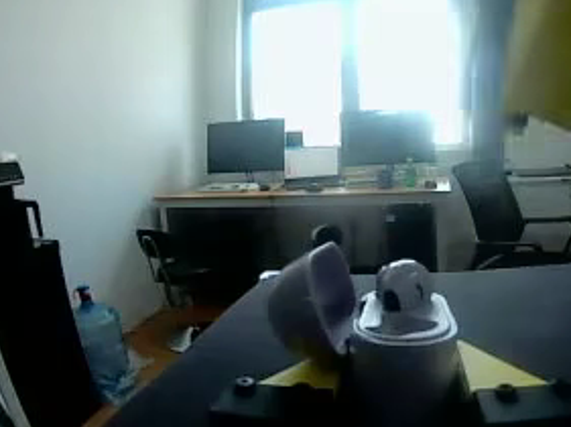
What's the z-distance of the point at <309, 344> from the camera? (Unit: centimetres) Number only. 9.9
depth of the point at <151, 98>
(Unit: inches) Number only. 101.6
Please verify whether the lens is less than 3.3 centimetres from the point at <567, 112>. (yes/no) No
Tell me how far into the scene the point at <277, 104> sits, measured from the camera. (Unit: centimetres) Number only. 302.3
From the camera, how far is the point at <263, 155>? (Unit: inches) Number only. 111.2
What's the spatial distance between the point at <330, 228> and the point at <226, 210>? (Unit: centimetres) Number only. 98.8
